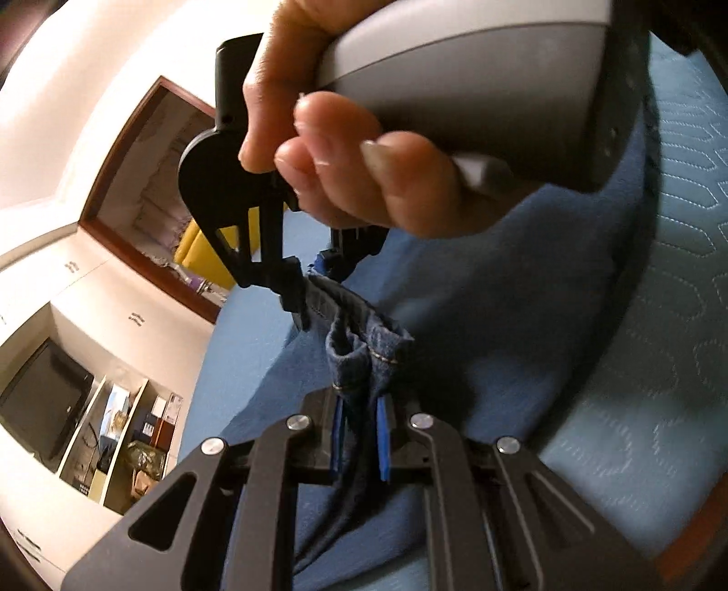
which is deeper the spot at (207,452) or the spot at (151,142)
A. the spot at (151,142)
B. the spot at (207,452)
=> A
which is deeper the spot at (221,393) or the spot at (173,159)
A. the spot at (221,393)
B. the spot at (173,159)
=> B
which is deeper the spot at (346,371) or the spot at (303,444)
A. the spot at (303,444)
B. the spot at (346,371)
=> B
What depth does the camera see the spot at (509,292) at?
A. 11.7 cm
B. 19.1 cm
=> A
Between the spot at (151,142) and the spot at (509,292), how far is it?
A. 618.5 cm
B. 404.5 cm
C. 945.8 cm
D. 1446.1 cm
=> B
